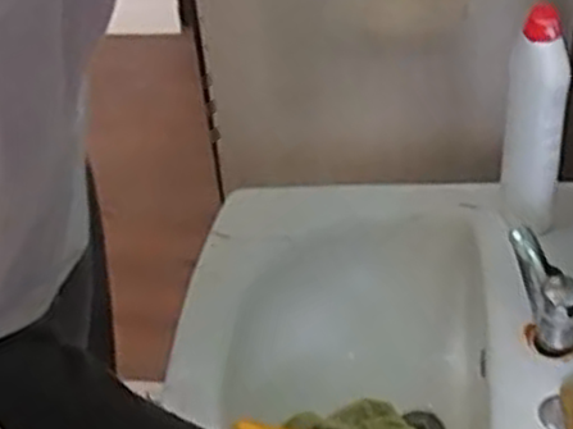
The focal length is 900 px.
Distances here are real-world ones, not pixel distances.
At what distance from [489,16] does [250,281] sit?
413 millimetres

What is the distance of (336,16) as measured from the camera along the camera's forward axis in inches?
44.33

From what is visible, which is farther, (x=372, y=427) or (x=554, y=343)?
(x=372, y=427)

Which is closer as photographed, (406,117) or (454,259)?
(454,259)

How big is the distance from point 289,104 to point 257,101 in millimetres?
43

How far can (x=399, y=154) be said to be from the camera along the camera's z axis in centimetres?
118.2

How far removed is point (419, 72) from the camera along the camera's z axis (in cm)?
112.6

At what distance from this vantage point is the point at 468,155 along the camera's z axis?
1.16 metres

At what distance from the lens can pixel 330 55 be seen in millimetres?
1152

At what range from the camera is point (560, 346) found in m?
0.84

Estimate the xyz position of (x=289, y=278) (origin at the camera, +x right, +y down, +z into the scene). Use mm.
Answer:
(3, 72, 1016)

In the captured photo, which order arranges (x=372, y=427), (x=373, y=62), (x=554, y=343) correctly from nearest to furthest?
(x=554, y=343) < (x=372, y=427) < (x=373, y=62)

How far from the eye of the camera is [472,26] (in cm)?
106.4

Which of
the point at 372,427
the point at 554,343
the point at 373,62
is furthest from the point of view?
the point at 373,62

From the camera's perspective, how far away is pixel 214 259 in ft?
3.39

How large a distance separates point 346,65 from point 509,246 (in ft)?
1.21

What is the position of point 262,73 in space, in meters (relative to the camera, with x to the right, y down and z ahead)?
(-0.031, -0.182, 1.176)

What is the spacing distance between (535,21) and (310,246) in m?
0.36

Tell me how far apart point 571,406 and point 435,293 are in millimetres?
225

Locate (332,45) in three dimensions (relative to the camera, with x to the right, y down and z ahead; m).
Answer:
(0.058, -0.214, 1.145)

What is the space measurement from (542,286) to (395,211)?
215 mm

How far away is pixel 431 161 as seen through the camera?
1176mm

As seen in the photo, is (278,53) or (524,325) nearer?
(524,325)
